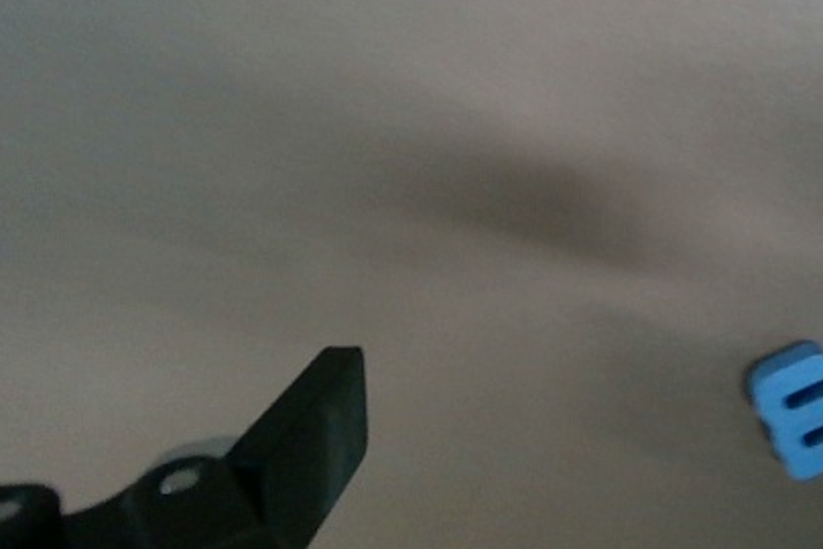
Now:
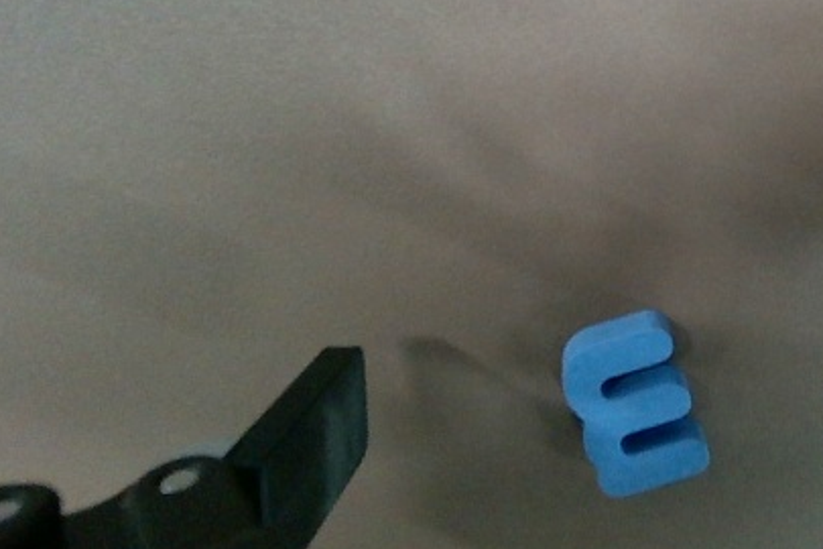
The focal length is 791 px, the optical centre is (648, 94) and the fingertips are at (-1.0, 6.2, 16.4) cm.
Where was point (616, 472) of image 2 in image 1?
[799, 463]
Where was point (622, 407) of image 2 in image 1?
[801, 414]
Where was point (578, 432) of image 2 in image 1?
[766, 433]
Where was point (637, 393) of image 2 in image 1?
[811, 403]
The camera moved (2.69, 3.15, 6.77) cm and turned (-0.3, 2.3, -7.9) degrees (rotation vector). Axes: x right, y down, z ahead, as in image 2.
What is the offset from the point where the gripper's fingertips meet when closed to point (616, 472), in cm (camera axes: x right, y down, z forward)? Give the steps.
Match in image 1: (799, 463)
Lens distortion: small
With the camera's turn undone = (799, 463) rotated by (0.3, -2.3, 7.9) degrees = (715, 471)
Parallax in x = 715 - 616 = 99 px
Pixels from centre = 715 - 648 = 67 px
Depth = (focal length * move right - pixels from centre * move ahead) / parallax = (791 * 2.69 - 67 * 6.77) / 99 = (2127.79 - 453.59) / 99 = 1674.2 / 99 = 16.9 cm
Right of the camera = (x - centre x) * depth / focal length = (616 - 648) * 16.9 / 791 = -0.7 cm
Down from the camera = (y - centre y) * depth / focal length = (472 - 94) * 16.9 / 791 = 8.1 cm
From the fingertips = (right, down, depth) - fingertips = (-0.7, 8.1, 16.9) - (-1.0, 6.2, 16.4) = (0.3, 1.9, 0.5) cm
Would closing now pinch that exact spot? no
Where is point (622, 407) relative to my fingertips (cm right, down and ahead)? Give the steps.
Match in image 1: (801, 414)
Lens distortion: small
With the camera's turn undone = (801, 414) rotated by (0.3, -2.3, 7.9) degrees = (723, 423)
Parallax in x = 723 - 622 = 101 px
Pixels from centre = 723 - 648 = 75 px
Depth = (focal length * move right - pixels from centre * move ahead) / parallax = (791 * 2.69 - 75 * 6.77) / 101 = (2127.79 - 507.75) / 101 = 1620.04 / 101 = 16.0 cm
Right of the camera = (x - centre x) * depth / focal length = (622 - 648) * 16.0 / 791 = -0.5 cm
Down from the camera = (y - centre y) * depth / focal length = (407 - 94) * 16.0 / 791 = 6.3 cm
From the fingertips = (right, down, depth) - fingertips = (-0.5, 6.3, 16.0) - (-1.0, 6.2, 16.4) = (0.5, 0.1, -0.4) cm
Would closing now pinch that exact spot? yes
